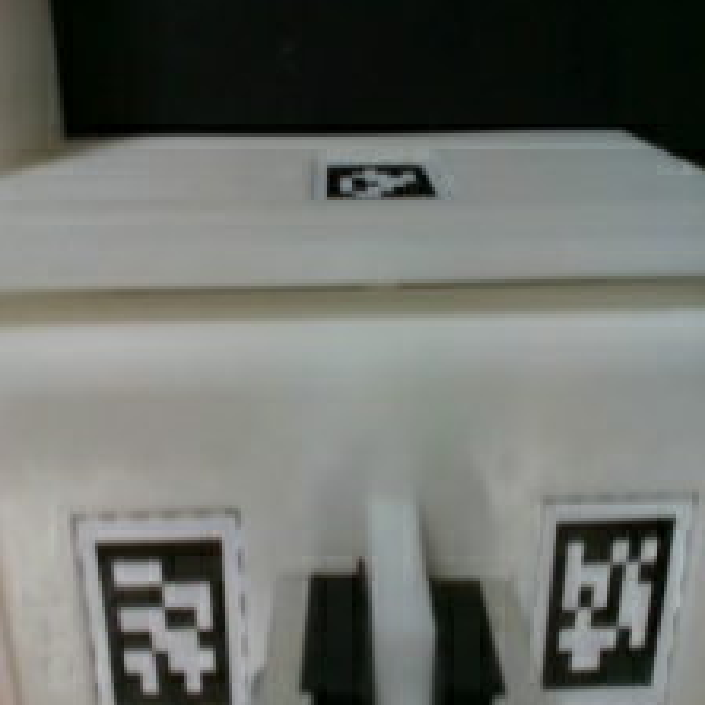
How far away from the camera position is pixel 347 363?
0.071 meters

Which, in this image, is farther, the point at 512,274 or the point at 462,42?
the point at 462,42

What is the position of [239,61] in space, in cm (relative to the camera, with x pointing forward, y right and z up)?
(11.7, -2.6, 3.8)

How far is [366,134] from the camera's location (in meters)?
0.121

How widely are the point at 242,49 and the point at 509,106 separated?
64 mm

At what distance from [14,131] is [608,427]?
11.3cm

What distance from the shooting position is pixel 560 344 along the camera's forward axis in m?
0.074

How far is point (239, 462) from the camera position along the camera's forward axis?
0.066 m

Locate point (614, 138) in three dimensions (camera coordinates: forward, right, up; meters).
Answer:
(0.119, 0.062, 0.029)

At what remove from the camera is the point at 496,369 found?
0.074 m

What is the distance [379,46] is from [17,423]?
0.276ft

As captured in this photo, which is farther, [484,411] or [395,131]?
[395,131]

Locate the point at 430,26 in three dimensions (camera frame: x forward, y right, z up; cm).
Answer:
(11.7, 1.8, 4.3)

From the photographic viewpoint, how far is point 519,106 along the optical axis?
12.1 centimetres

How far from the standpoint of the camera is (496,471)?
74mm

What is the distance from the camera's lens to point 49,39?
11.1 centimetres

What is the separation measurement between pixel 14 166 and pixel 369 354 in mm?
77

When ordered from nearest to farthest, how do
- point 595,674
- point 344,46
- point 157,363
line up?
point 157,363, point 595,674, point 344,46

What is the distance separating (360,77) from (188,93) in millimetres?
40

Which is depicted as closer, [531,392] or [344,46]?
[531,392]

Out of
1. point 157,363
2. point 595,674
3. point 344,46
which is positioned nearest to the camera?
point 157,363

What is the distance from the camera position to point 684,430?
7.7 centimetres

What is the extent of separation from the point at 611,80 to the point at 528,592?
84mm
